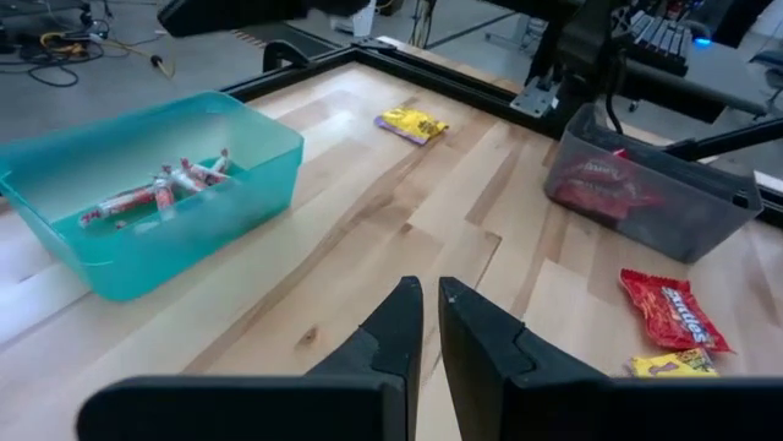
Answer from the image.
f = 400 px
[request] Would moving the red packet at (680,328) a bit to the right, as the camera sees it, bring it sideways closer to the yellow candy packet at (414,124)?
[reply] no
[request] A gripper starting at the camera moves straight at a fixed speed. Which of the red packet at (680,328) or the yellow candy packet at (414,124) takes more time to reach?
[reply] the yellow candy packet
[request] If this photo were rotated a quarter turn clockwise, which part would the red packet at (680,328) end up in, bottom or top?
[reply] bottom
